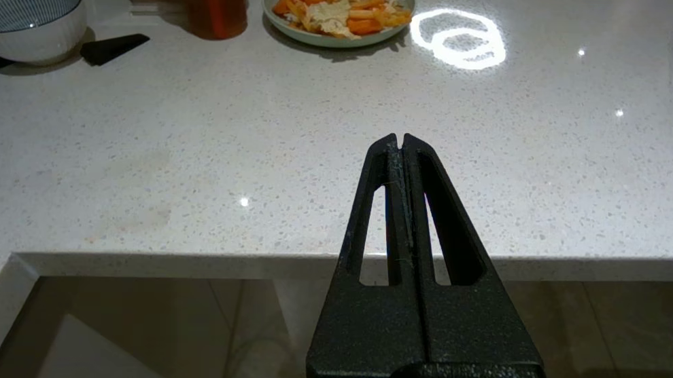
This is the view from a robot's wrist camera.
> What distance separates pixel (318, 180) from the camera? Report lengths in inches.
Approx. 15.4 inches.
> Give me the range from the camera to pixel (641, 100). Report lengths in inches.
Approx. 18.3 inches.
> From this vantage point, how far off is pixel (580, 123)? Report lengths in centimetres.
Approx. 44.1 centimetres.
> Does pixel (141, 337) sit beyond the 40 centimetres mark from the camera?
Yes.
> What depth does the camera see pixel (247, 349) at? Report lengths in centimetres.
Approx. 117.9 centimetres.
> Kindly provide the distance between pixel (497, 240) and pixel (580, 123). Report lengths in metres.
Approx. 0.193 metres.
